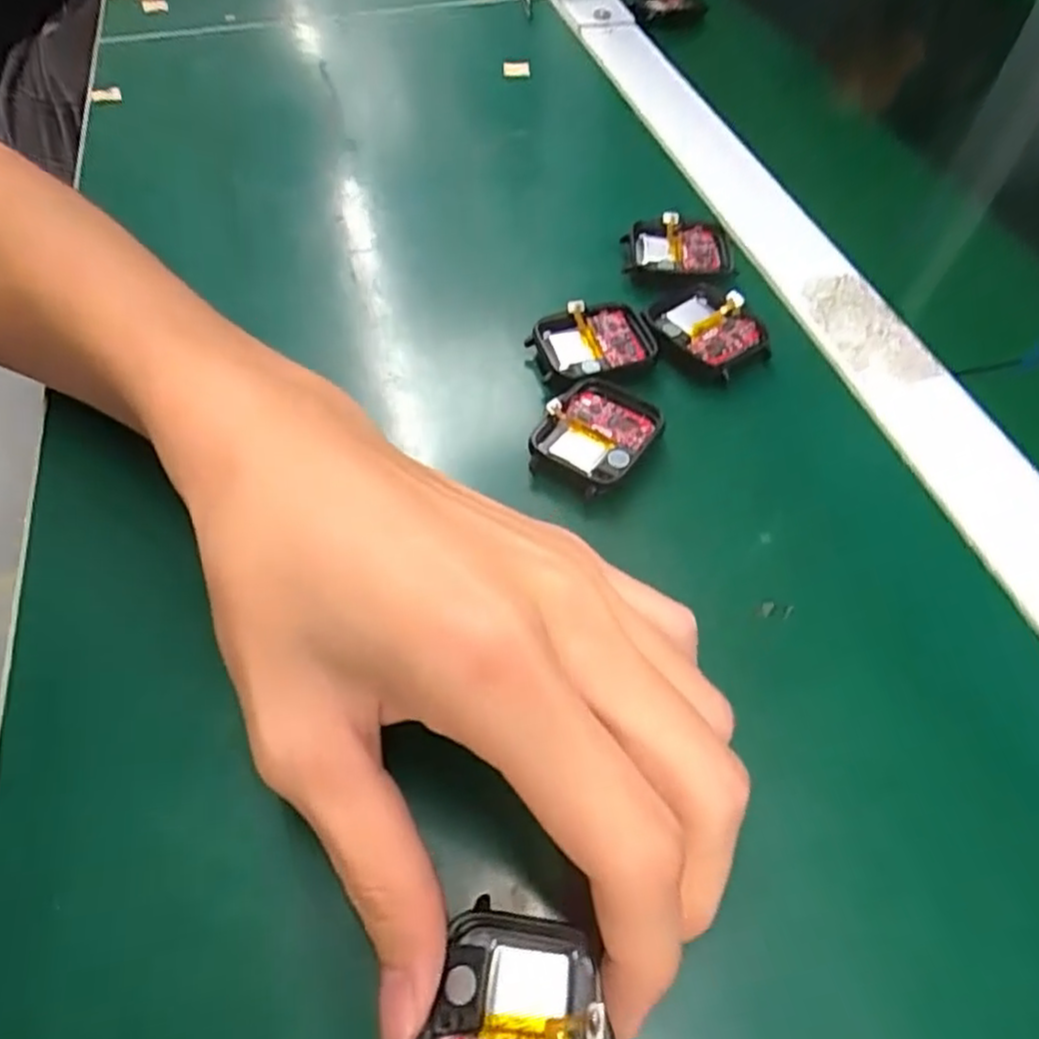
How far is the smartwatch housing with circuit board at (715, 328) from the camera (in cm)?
27.6
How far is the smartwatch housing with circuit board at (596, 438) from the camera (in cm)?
24.5
